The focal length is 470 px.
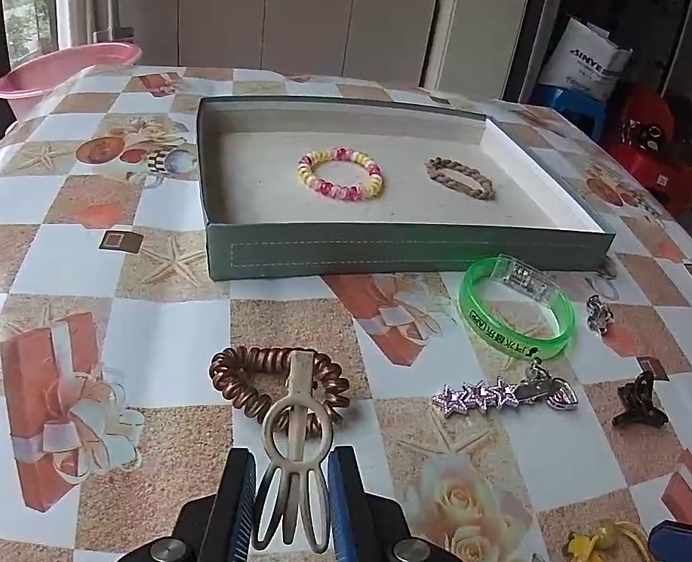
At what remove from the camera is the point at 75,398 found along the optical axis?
0.567ft

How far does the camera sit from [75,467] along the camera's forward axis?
150 millimetres

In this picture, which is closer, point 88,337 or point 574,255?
point 88,337

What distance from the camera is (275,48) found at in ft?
4.82

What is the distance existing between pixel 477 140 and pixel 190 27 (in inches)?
51.52

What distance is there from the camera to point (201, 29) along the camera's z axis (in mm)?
1367

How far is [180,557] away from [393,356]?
0.17m

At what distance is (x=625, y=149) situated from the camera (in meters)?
1.69

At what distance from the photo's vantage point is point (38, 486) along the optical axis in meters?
0.14

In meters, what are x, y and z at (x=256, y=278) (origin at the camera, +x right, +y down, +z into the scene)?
(-0.049, -0.002, 0.254)

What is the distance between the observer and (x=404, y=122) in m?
0.44

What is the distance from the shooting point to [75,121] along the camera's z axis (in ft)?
1.22

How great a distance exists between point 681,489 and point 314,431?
0.22 m

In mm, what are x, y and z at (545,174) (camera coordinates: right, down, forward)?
(179, -98, 383)

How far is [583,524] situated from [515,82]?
1.68 meters

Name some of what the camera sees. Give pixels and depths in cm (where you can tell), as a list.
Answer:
- pink-yellow bead bracelet (340, 173)
- pink basin (65, 71)
- beige hair clip (293, 464): 11.6 cm
- braided bracelet (459, 177)
- brown spiral hair tie (241, 371)
- green-walled tray (401, 260): 27.2 cm

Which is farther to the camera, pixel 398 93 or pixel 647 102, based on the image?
pixel 647 102

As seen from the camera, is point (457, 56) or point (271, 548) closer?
point (271, 548)
